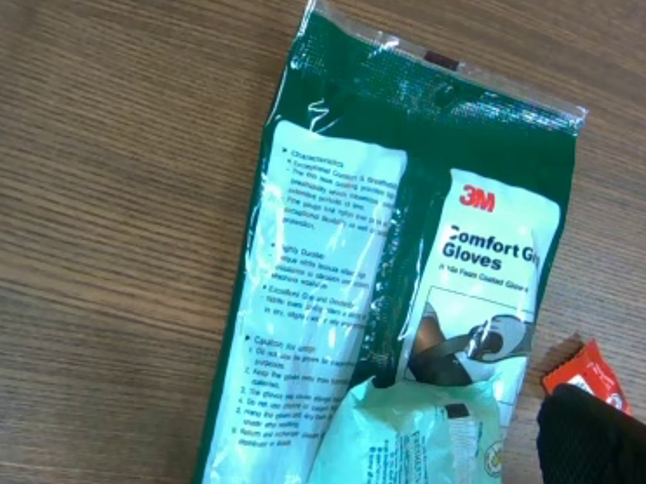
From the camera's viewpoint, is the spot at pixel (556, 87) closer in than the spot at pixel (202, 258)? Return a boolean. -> False
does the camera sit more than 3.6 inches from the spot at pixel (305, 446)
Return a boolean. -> True
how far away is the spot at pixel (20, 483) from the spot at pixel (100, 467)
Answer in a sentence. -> The vector from the spot at pixel (100, 467) to the spot at pixel (20, 483) has a length of 1.0 inches.
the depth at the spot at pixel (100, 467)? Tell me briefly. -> The spot at pixel (100, 467) sits 7.6 inches from the camera.
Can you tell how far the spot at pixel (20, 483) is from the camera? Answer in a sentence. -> Judging by eye, the spot at pixel (20, 483) is 7.2 inches from the camera.
